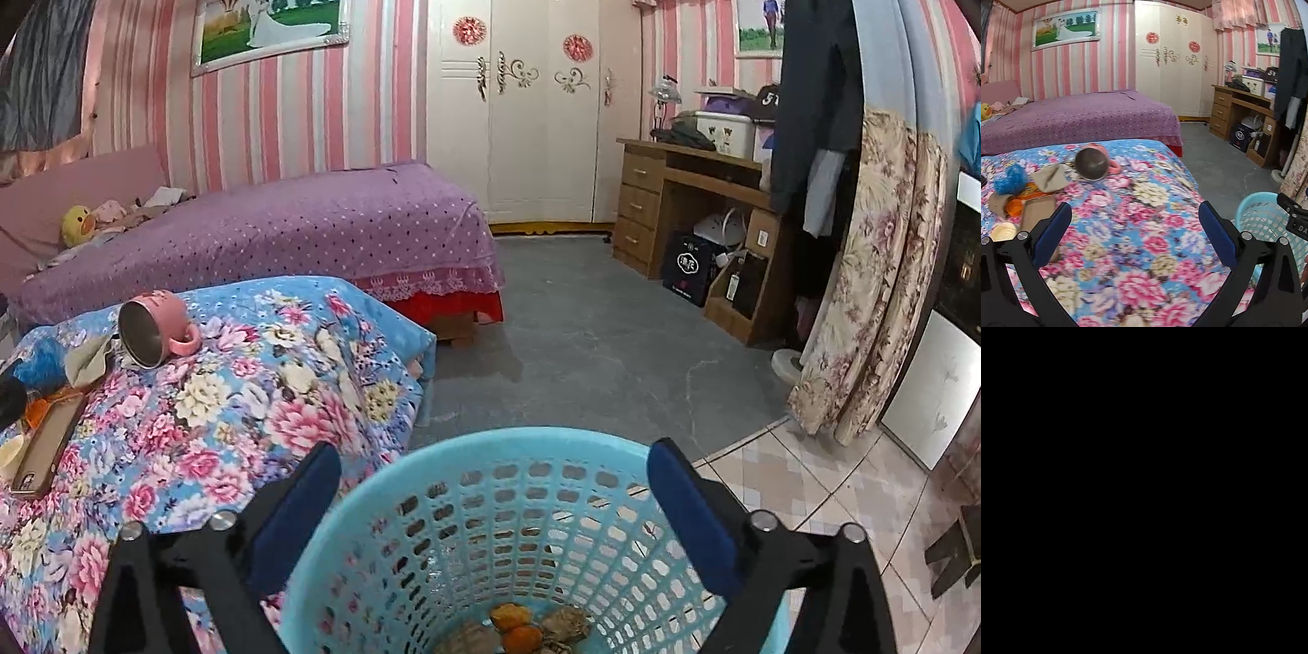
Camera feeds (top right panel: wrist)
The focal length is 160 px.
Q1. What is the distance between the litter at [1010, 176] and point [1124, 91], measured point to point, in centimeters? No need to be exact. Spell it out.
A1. two hundred twenty-nine centimetres

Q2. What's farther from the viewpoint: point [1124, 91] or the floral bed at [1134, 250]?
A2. point [1124, 91]

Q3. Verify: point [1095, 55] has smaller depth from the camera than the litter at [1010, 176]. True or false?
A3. false

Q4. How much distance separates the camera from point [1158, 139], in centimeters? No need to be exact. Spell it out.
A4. one hundred ten centimetres

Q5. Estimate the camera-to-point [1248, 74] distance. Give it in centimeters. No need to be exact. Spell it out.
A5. one hundred fifty-four centimetres

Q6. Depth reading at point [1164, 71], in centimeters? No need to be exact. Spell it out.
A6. two hundred thirteen centimetres

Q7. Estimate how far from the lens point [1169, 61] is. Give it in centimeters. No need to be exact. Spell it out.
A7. two hundred six centimetres

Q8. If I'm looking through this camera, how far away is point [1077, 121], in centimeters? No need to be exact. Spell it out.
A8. ninety-one centimetres

